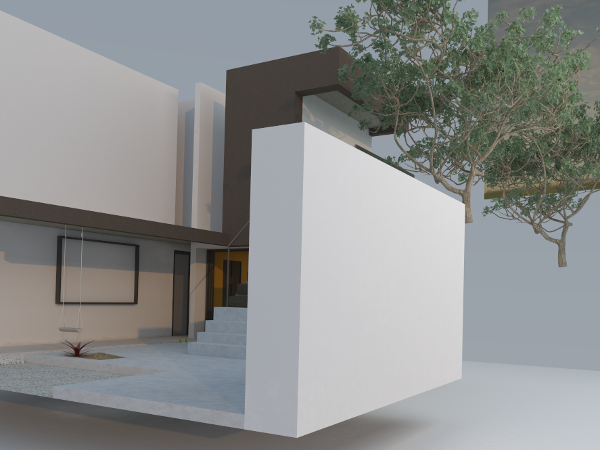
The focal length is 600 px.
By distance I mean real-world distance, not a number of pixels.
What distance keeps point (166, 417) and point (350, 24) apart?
5.84 meters

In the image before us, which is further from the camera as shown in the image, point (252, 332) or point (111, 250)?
point (111, 250)

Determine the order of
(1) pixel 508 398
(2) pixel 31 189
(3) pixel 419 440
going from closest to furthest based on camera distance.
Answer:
(3) pixel 419 440 < (1) pixel 508 398 < (2) pixel 31 189

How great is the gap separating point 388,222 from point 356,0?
4795mm

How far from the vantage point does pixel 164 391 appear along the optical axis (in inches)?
221

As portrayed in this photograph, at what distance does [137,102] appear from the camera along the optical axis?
13447 mm

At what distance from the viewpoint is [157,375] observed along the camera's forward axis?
673 centimetres

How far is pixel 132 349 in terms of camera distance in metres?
9.77

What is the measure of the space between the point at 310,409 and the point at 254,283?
1064 millimetres

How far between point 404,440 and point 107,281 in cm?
772

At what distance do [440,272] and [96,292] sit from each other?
25.2 ft

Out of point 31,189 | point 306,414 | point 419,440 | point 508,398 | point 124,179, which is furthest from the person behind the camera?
point 124,179

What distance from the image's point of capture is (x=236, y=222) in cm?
1264

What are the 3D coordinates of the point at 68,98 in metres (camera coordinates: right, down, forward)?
(-4.44, -2.41, 11.94)

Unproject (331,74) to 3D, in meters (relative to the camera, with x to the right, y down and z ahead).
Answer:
(0.60, -2.86, 11.82)

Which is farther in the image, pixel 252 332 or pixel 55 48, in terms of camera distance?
pixel 55 48

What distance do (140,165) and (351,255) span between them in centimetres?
926

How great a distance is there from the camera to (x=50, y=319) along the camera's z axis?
1122 cm

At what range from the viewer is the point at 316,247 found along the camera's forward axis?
4.66m

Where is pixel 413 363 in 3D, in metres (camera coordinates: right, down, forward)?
(1.24, 1.50, 6.35)

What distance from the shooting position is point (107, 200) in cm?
1256

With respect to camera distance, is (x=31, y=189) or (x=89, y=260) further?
(x=89, y=260)

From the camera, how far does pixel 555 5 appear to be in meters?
21.5
